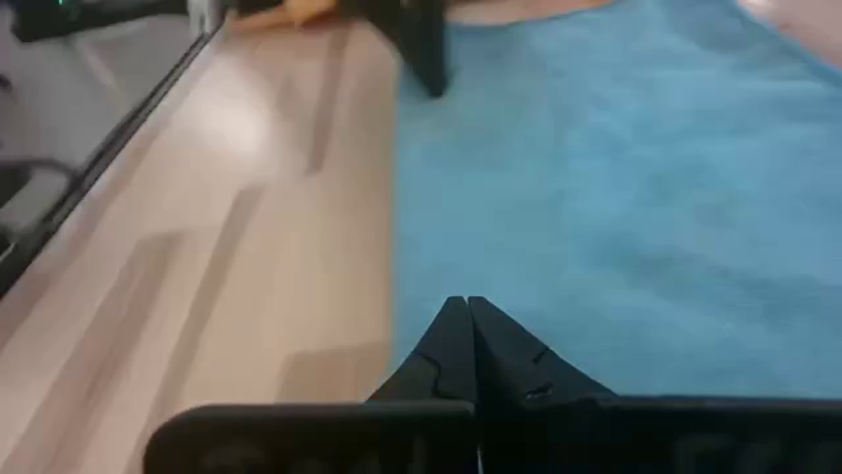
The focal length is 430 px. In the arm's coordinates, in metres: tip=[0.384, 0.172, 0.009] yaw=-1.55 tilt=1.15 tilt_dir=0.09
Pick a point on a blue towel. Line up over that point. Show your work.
Blue towel: at (619, 169)
Spot straight below the gripper: (471, 362)
Error right in the picture ≈ 0.067 m
Error up in the picture ≈ 0.079 m
Picture right, in the arm's axes = (cos(yaw), sin(yaw)) = (cos(-1.55), sin(-1.55)) = (0.021, -1.000)
Picture up, in the arm's axes = (-sin(yaw), cos(yaw)) = (1.000, 0.021)
Move = error right × picture right + error up × picture up = 0.067 × (0.021, -1.000) + 0.079 × (1.000, 0.021) = (0.080, -0.065) m
Target = tip + move = (0.384, 0.172) + (0.080, -0.065) = (0.464, 0.107) m
Distance to move = √(0.080² + (-0.065)²) = 0.103 m
Already lined up (within 0.02 m)? 0.103 ≥ 0.02, so no
